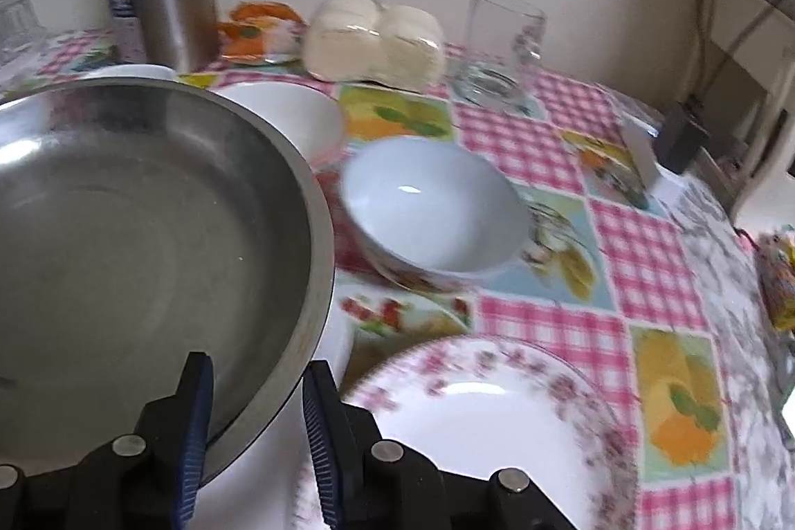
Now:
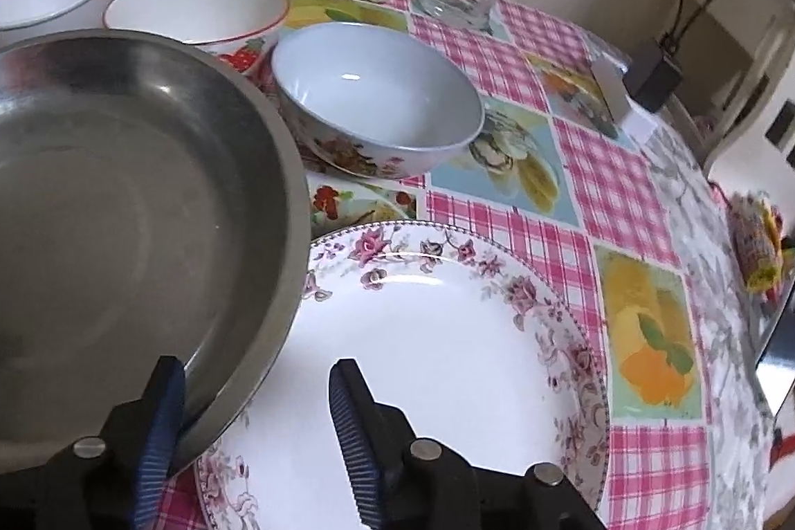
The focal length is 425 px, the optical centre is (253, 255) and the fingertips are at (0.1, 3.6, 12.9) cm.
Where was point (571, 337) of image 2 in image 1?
[605, 423]
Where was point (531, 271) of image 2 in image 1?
[570, 368]
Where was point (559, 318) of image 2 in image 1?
[595, 407]
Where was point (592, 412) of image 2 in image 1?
[622, 486]
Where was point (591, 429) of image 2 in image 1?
[621, 501]
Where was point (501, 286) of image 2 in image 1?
[546, 383]
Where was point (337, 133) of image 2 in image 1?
[405, 265]
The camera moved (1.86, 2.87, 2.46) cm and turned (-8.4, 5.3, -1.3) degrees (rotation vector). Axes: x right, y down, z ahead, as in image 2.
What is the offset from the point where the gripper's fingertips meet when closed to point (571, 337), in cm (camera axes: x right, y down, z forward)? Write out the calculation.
In image 1: (605, 423)
Lens distortion: too large to triangulate
Depth: about 15.3 cm
Right of the camera: about 14.7 cm
Down from the camera: about 3.8 cm
From the fingertips = (right, down, depth) - fingertips = (14.7, 3.8, 15.3) - (0.1, 3.6, 12.9) = (14.6, 0.2, 2.4) cm
Between the fingers? no
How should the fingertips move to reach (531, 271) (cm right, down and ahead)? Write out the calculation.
In image 1: (570, 368)
Lens distortion: too large to triangulate
Depth: about 16.7 cm
Right of the camera: about 12.9 cm
Down from the camera: about 0.7 cm
From the fingertips = (right, down, depth) - fingertips = (12.9, 0.7, 16.7) - (0.1, 3.6, 12.9) = (12.8, -2.9, 3.8) cm
Between the fingers? no
